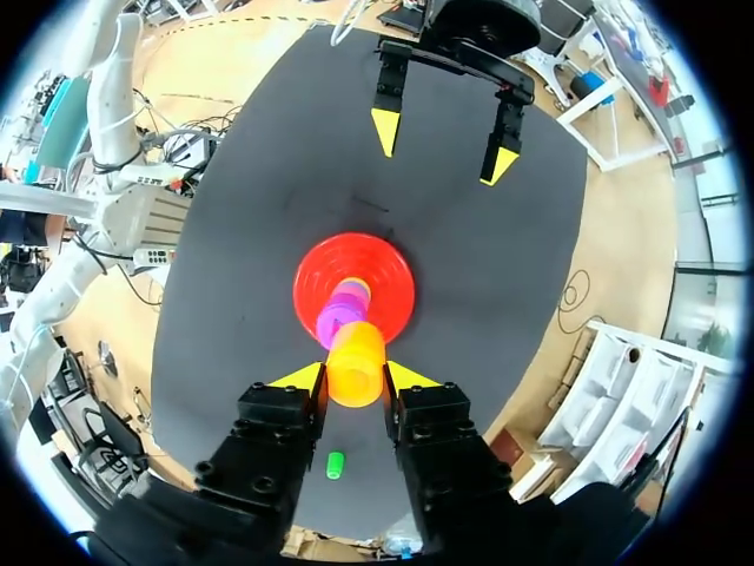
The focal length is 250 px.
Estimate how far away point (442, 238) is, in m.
0.353
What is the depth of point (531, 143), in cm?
33.2
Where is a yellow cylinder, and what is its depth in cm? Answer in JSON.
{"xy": [357, 359], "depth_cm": 10.7}
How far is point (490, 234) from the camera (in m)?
0.349
